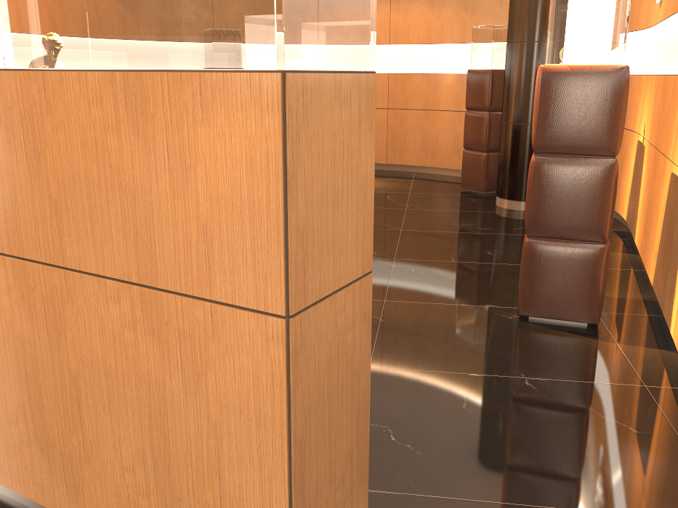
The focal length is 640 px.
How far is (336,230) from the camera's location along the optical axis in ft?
4.98

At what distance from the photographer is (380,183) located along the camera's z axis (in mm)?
8749

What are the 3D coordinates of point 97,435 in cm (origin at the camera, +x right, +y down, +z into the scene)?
(-69, 52, 184)

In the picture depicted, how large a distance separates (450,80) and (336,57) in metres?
8.06

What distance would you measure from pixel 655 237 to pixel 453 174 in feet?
17.3

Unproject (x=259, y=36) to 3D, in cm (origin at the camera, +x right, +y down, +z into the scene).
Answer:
(-16, -43, 127)

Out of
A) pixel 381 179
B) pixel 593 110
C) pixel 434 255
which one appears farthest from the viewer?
pixel 381 179

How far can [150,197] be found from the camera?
4.96 feet

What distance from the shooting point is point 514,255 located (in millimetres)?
5321

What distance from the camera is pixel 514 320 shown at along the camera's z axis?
3915 mm

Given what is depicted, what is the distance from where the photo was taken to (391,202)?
7.47m

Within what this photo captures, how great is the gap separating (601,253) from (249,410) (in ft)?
9.02

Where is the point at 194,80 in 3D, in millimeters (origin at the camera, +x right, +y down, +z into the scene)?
(-307, -369, 1364)

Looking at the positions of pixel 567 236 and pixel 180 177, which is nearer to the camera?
pixel 180 177

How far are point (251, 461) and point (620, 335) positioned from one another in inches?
111

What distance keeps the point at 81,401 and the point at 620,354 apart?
2760 millimetres

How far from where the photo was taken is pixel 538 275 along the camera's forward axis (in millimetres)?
3781

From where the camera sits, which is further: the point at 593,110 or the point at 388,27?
the point at 388,27

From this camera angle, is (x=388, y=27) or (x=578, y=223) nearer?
(x=578, y=223)

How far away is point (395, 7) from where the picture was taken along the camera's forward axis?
9214 mm

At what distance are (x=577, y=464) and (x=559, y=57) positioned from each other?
2147mm

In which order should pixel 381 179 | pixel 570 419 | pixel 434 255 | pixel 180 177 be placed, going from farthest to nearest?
pixel 381 179 → pixel 434 255 → pixel 570 419 → pixel 180 177

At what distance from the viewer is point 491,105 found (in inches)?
301
